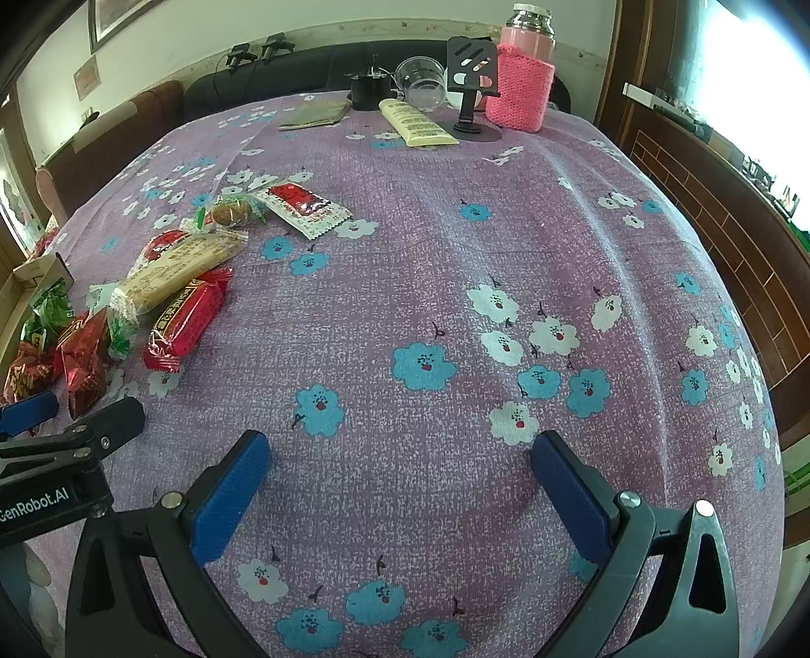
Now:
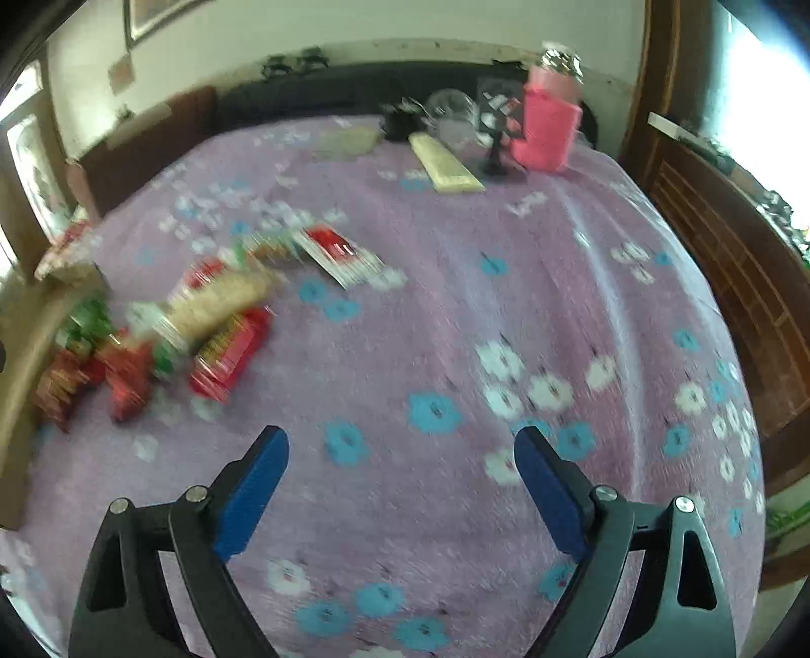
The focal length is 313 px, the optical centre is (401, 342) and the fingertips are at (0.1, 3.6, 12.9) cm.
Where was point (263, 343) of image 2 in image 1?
[222, 306]
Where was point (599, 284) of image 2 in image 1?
[591, 227]
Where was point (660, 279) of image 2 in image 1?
[652, 225]
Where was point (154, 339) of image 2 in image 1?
[109, 315]
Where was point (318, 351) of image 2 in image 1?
[284, 309]
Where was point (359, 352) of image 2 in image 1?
[331, 305]
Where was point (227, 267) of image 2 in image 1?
[185, 234]
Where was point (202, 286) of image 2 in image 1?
[159, 255]
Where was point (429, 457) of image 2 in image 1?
[421, 418]
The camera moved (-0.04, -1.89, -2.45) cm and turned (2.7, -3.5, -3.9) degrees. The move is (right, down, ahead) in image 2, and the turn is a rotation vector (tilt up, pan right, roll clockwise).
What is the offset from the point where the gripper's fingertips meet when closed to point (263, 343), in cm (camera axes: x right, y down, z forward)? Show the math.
Match in image 1: (222, 306)
Lens distortion: too large to triangulate
Depth by eye ~ 18.1 cm
Right of the camera ~ -8.6 cm
Down from the camera ~ 0.1 cm
From the fingertips = (right, down, depth) - fingertips = (-8.6, 0.1, 18.1) - (0.1, 3.6, 12.9) = (-8.7, -3.5, 5.2) cm
Between the fingers? no
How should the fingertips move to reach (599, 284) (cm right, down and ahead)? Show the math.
Match in image 1: (591, 227)
Lens distortion: too large to triangulate
Depth by eye ~ 20.1 cm
Right of the camera ~ 15.1 cm
Down from the camera ~ -4.5 cm
From the fingertips = (right, down, depth) - fingertips = (15.1, -4.5, 20.1) - (0.1, 3.6, 12.9) = (15.0, -8.1, 7.2) cm
Between the fingers? no
